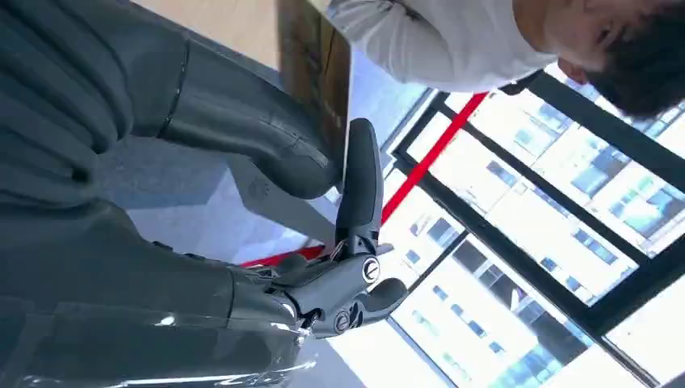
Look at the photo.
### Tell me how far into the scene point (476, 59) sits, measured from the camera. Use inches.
It's about 29.9in away.

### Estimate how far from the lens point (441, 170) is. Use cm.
361.5cm, roughly.

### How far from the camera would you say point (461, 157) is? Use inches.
138.0in, roughly.

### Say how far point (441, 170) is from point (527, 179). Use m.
Just about 0.805m.

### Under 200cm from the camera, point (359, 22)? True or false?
True.

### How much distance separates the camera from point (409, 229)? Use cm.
Maybe 379.7cm.

